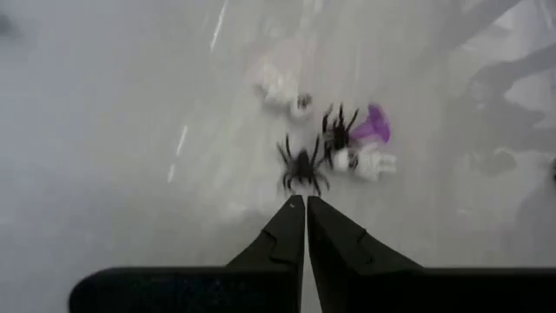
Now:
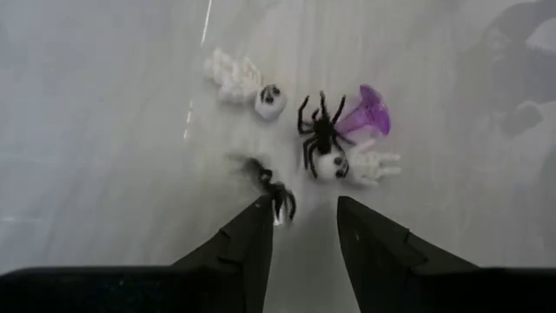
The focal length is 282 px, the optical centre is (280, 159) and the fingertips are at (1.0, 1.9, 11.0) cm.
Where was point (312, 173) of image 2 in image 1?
[329, 165]
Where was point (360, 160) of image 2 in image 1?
[365, 158]
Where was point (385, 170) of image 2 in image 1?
[384, 168]
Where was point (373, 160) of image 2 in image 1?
[375, 159]
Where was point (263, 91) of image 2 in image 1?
[299, 100]
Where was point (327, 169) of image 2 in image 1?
[342, 161]
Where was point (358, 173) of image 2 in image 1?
[363, 168]
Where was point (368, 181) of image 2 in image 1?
[370, 175]
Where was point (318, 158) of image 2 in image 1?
[334, 154]
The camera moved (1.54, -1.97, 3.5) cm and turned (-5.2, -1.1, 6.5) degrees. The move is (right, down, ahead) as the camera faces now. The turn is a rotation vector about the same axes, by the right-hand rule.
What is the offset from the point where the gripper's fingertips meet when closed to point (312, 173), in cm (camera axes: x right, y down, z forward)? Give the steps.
In image 1: (329, 165)
Lens distortion: small
Without the rotation = (329, 165) rotated by (5.2, 1.1, -6.5) degrees = (334, 133)
Parallax in y = 133 - 173 = -40 px
Pixels from centre = 133 - 159 = -26 px
Depth = (focal length · move down - pixels from centre · move ahead) / parallax = (282 · (-1.97) - (-26) · 3.5) / (-40) = (-555.54 - (-91)) / (-40) = -464.54 / (-40) = 11.6 cm
Right of the camera = (x - centre x) · depth / focal length = (312 - 280) · 11.6 / 282 = 1.3 cm
Down from the camera = (y - centre y) · depth / focal length = (173 - 159) · 11.6 / 282 = 0.6 cm
From the fingertips = (right, down, depth) - fingertips = (1.3, 0.6, 11.6) - (1.0, 1.9, 11.0) = (0.3, -1.3, 0.6) cm
Would the fingertips close on that exact spot? maybe
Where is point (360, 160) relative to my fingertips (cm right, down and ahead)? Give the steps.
In image 1: (365, 158)
Lens distortion: small
Without the rotation = (365, 158) rotated by (5.2, 1.1, -6.5) degrees = (369, 122)
Parallax in y = 122 - 160 = -38 px
Pixels from centre = 122 - 159 = -37 px
Depth = (focal length · move down - pixels from centre · move ahead) / parallax = (282 · (-1.97) - (-37) · 3.5) / (-38) = (-555.54 - (-129.5)) / (-38) = -426.04 / (-38) = 11.2 cm
Right of the camera = (x - centre x) · depth / focal length = (360 - 280) · 11.2 / 282 = 3.2 cm
Down from the camera = (y - centre y) · depth / focal length = (160 - 159) · 11.2 / 282 = 0.0 cm
From the fingertips = (right, down, depth) - fingertips = (3.2, 0.0, 11.2) - (1.0, 1.9, 11.0) = (2.2, -1.9, 0.2) cm
Would the fingertips close on that exact spot? maybe
